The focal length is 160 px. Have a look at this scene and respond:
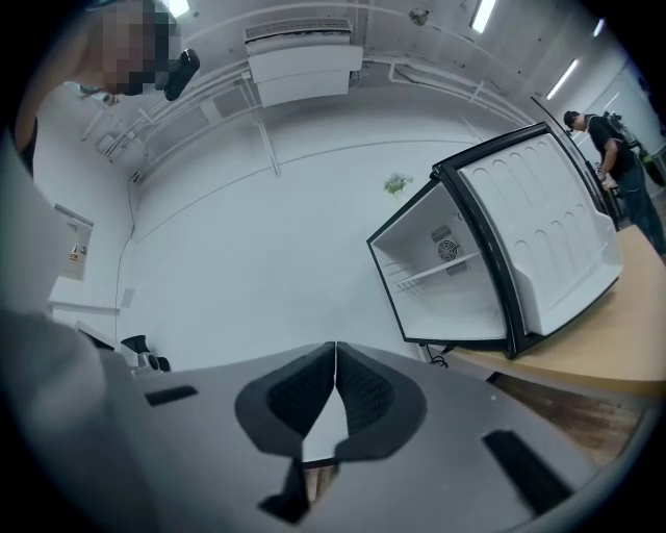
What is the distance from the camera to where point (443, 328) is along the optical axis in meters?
0.490

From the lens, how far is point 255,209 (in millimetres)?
974

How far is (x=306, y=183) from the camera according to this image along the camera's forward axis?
3.379ft

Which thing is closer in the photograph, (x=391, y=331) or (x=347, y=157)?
(x=391, y=331)

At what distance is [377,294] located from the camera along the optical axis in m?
0.865

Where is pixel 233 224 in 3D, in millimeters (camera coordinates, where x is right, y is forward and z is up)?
(-703, 947, 283)

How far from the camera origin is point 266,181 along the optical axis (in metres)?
1.029

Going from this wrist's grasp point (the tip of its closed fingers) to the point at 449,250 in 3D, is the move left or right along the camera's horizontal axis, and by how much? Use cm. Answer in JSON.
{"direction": "right", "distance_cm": 44.8}

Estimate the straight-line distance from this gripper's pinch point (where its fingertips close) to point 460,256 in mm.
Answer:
624

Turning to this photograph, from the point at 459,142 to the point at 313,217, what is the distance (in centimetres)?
196.1

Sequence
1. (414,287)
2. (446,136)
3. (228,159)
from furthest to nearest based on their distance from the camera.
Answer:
1. (446,136)
2. (228,159)
3. (414,287)

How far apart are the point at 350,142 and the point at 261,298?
139.9 cm

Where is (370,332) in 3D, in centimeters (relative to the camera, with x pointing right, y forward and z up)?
(18.9, 81.6, -36.8)

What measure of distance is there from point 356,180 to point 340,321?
947 millimetres

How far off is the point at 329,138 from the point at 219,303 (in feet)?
5.015

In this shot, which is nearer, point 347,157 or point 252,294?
point 252,294

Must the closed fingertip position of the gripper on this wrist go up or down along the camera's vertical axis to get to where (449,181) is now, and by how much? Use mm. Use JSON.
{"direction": "up", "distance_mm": 239}

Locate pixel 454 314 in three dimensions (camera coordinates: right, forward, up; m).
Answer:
(0.489, 0.550, -0.205)

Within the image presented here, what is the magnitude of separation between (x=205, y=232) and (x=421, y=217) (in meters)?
1.318

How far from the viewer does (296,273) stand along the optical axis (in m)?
0.886

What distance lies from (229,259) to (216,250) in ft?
0.435

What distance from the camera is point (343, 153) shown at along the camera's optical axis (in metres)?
1.111

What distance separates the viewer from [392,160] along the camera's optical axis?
3.642ft

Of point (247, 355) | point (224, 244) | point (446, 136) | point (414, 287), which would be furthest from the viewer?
point (446, 136)

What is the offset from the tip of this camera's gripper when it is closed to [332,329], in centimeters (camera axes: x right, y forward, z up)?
(-1.5, 71.2, -29.3)

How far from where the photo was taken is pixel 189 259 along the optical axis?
34.76 inches

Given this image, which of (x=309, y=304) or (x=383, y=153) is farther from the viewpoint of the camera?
(x=383, y=153)
